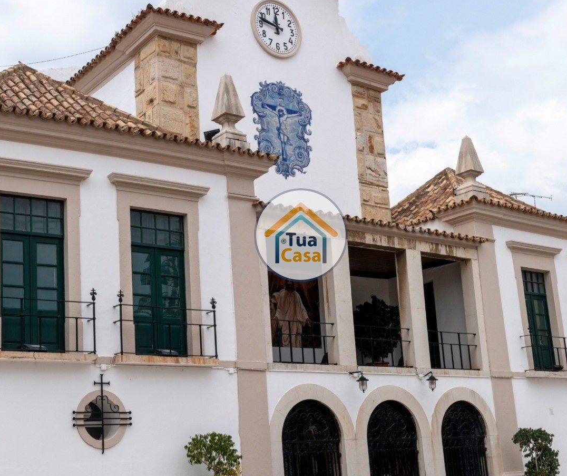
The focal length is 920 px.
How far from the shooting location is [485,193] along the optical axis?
19.3 m

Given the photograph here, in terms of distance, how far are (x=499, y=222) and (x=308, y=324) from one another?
519 cm

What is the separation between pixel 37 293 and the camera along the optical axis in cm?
1295

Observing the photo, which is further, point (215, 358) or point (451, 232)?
point (451, 232)

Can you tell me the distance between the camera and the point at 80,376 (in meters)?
12.8

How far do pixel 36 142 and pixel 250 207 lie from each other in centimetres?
375

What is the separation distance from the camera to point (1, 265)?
42.0ft

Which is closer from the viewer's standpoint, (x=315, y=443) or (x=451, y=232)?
(x=315, y=443)

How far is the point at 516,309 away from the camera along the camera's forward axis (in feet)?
63.1

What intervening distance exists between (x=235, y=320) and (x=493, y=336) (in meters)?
6.39

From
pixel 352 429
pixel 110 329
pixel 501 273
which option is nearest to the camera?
pixel 110 329

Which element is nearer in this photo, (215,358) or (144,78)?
(215,358)

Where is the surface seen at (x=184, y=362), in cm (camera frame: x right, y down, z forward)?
(-147, 184, 1367)

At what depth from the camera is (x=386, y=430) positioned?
54.5 feet

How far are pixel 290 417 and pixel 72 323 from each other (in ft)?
13.8

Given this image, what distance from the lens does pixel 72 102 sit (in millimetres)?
15014

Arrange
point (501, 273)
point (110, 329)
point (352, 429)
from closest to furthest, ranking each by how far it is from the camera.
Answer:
point (110, 329)
point (352, 429)
point (501, 273)

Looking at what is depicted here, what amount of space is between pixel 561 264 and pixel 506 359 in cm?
331

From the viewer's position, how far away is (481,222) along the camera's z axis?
757 inches

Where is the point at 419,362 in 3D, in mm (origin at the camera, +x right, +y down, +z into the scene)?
(2544, 2330, 17212)

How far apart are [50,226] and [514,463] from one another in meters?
10.3

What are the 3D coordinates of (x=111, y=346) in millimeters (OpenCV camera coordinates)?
(-2450, 1544, 13218)

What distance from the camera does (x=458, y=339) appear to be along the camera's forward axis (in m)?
19.3
